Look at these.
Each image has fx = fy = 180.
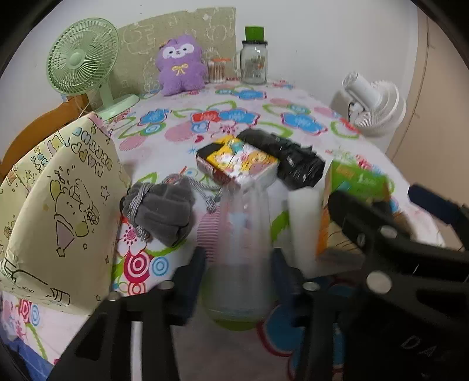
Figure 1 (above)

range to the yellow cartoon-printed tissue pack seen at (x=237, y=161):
16.6 cm
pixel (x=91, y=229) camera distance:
10.1 cm
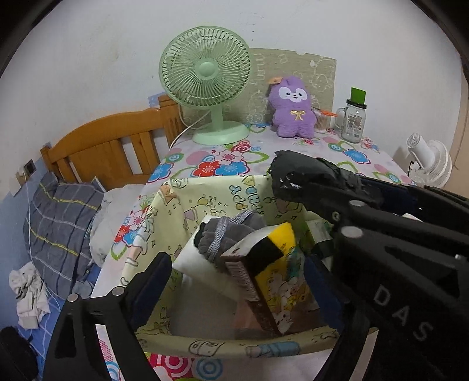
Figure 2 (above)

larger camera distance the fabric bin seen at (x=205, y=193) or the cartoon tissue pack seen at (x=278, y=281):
The fabric bin
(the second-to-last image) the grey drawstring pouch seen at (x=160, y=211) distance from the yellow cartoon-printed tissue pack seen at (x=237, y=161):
8.4 cm
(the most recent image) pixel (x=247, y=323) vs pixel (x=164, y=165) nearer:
Pixel (x=247, y=323)
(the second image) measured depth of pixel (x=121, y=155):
65.5 cm
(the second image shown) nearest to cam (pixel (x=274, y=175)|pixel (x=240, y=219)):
Pixel (x=274, y=175)
